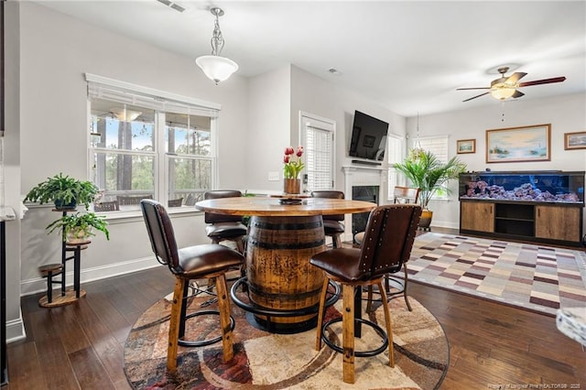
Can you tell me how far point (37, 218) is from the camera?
2637 mm

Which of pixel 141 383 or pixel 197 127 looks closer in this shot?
pixel 141 383

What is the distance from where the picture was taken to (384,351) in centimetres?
165

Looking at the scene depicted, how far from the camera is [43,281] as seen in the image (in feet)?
8.70

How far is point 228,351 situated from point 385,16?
3.19 metres

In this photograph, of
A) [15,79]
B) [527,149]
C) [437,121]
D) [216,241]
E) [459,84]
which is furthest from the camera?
[437,121]

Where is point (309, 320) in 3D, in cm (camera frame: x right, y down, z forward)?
(12, 91, 204)

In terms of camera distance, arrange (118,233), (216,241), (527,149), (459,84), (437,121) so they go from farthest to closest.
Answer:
(437,121)
(527,149)
(459,84)
(118,233)
(216,241)

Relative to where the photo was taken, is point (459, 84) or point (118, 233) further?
point (459, 84)

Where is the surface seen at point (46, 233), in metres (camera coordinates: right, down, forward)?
(-2.35, 0.37, 2.68)

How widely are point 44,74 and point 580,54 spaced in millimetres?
6121

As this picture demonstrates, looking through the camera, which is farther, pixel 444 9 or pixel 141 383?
pixel 444 9

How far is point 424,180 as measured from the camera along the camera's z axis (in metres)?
6.18

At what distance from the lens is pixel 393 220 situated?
55.9 inches

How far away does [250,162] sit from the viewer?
4406mm

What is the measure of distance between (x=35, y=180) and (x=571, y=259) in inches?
257

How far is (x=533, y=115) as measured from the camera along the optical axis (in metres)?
5.61

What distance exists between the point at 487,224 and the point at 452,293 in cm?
367

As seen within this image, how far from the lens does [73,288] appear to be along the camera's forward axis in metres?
2.68

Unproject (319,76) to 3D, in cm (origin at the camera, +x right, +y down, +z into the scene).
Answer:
(41, -186, 440)

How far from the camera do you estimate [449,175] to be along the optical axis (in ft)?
20.7

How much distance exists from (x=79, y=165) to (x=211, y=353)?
7.94ft

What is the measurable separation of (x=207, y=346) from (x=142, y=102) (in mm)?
2806
